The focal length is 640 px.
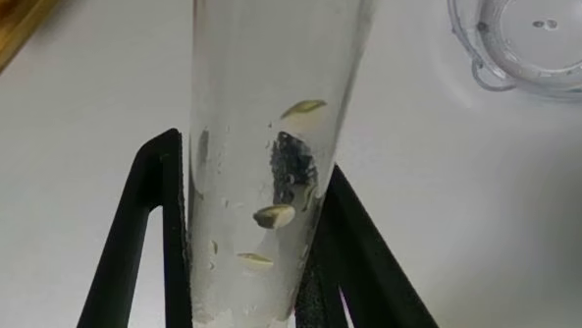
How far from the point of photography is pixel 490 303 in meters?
0.285

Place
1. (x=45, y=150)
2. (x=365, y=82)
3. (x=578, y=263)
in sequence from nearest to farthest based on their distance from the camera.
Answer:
(x=578, y=263), (x=365, y=82), (x=45, y=150)

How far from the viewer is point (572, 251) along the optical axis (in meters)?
0.284

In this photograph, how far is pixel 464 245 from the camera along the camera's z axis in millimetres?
290

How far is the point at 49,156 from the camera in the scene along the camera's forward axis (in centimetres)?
33.2

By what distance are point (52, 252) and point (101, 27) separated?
0.417 ft

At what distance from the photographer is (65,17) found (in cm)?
34.6

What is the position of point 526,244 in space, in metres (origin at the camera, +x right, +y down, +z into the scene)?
(0.097, 0.034, 0.287)

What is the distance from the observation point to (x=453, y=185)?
0.296 m

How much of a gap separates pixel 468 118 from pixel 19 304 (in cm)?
24.3

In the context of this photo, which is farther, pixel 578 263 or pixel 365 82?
pixel 365 82

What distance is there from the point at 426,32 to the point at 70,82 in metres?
0.187

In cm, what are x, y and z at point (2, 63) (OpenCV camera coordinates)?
(-16.6, -5.8, 34.3)

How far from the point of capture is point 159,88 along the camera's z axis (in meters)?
0.328

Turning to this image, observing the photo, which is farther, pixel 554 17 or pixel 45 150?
pixel 45 150

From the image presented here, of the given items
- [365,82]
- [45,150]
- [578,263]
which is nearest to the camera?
[578,263]

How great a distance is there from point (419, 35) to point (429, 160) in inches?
2.34

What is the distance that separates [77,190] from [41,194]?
2.2 centimetres

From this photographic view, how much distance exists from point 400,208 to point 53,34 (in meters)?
0.211

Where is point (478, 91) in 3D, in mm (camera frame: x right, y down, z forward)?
(82, -32, 302)

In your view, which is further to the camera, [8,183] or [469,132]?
[8,183]

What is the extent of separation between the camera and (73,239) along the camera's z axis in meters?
0.321

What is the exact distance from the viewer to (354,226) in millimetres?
105
